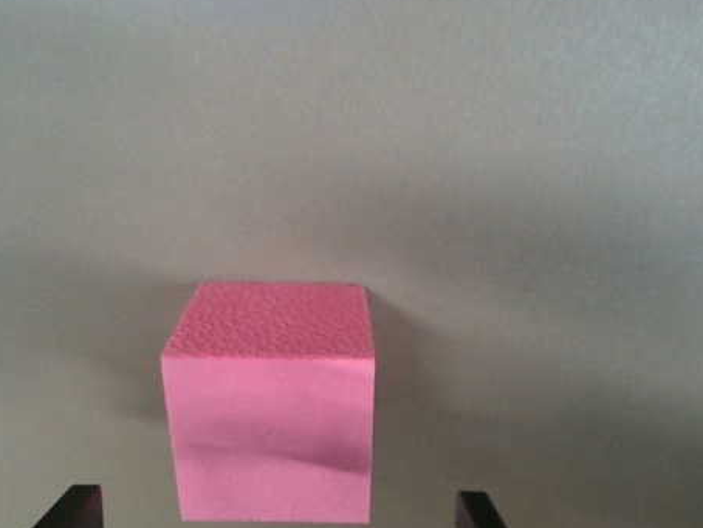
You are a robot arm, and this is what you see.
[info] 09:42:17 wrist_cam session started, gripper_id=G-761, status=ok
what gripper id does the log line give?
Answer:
G-761
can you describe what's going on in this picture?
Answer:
a pink block sits on a plain greyish surface, with soft shadows around it. the dark tips of a gripper poke in at the bottom, one on each side of the block.
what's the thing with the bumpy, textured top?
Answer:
it's a pink block that looks like foam.
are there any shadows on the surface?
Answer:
yes, there are soft shadows on it.
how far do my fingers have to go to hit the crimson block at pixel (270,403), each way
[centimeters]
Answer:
Left by 0.3 centimeters, up by 3.0 centimeters, forward by 1.1 centimeters
